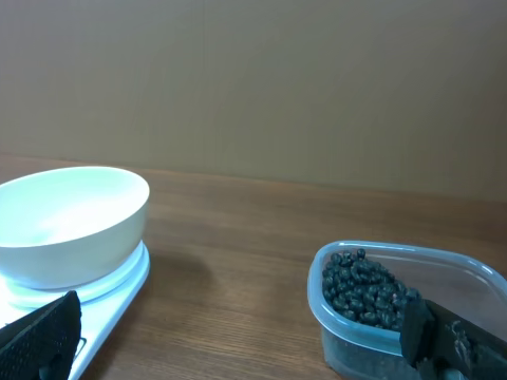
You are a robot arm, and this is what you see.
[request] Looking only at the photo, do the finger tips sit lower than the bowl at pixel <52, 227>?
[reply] Yes.
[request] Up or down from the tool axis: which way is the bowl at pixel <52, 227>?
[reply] Down.
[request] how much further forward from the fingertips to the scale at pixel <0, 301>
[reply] 17.1 centimeters.
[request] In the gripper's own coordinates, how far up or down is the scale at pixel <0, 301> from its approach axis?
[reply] 15.5 centimeters down.
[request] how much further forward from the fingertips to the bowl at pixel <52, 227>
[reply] 26.3 centimeters.
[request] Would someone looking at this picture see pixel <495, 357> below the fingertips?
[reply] Yes.
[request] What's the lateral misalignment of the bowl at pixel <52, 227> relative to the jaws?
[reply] 22.5 centimeters to the left.
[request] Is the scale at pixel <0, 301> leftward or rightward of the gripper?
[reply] Left.
